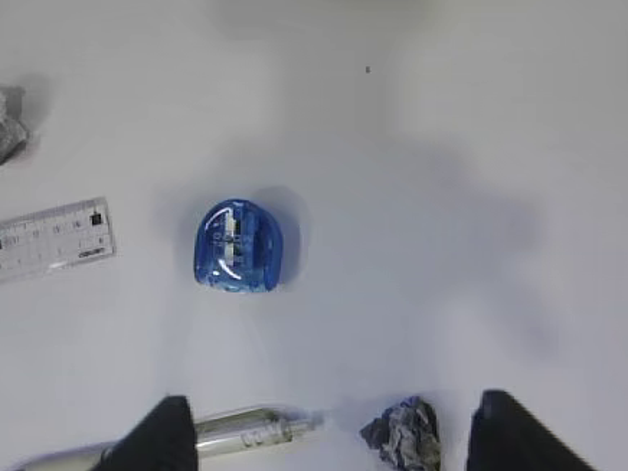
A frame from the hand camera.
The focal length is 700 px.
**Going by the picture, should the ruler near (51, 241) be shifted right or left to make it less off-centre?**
Right

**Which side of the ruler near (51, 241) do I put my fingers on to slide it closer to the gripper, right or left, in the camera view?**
Left

